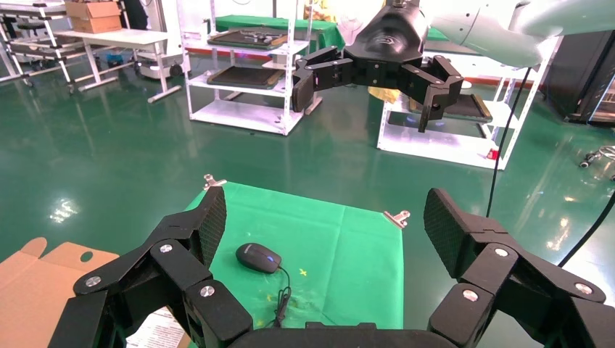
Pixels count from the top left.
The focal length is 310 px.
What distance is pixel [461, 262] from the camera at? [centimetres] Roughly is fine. 12 centimetres
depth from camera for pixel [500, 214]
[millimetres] 1870 millimetres
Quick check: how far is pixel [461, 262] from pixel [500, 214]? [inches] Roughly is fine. 82 inches
